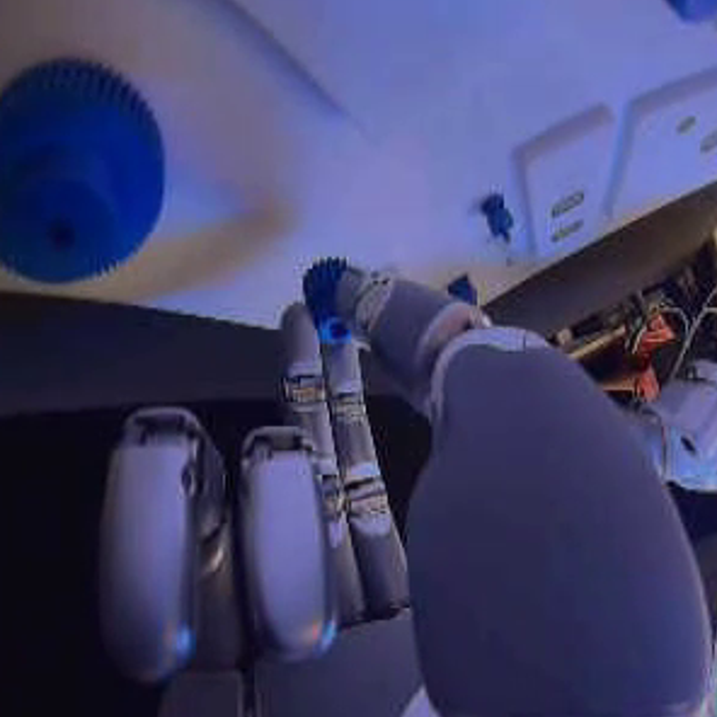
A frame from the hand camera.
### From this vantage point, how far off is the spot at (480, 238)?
198 millimetres.

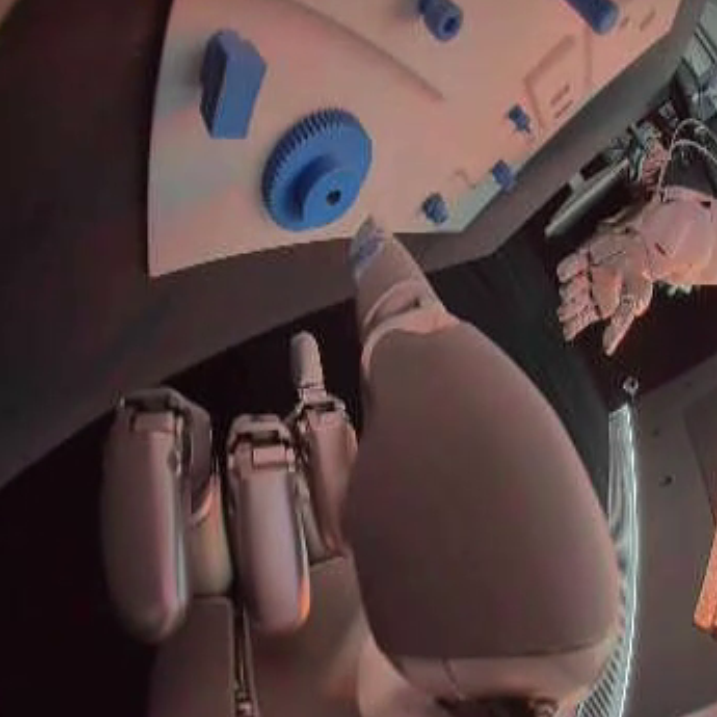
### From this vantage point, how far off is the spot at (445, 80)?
126 millimetres.

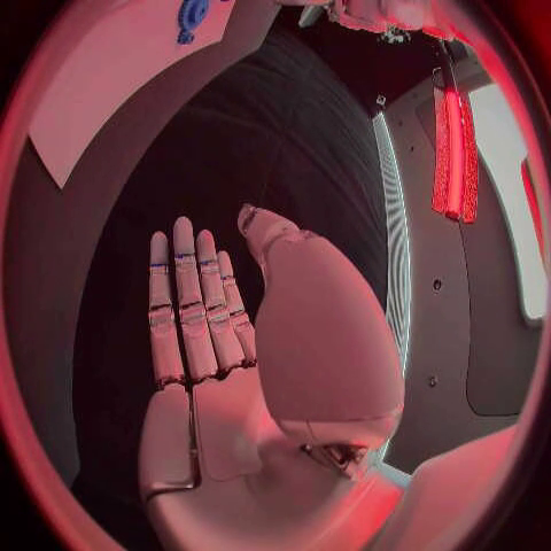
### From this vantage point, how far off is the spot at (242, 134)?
691 millimetres.

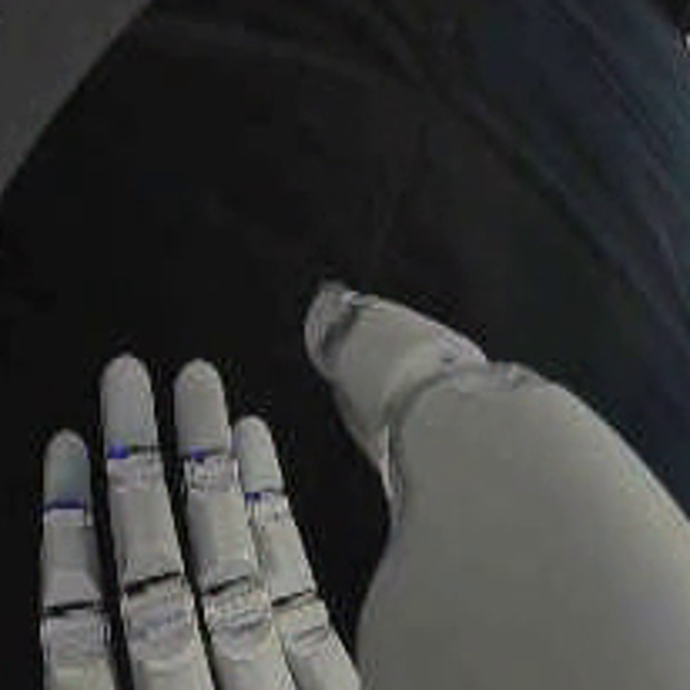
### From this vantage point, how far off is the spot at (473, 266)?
857 millimetres.

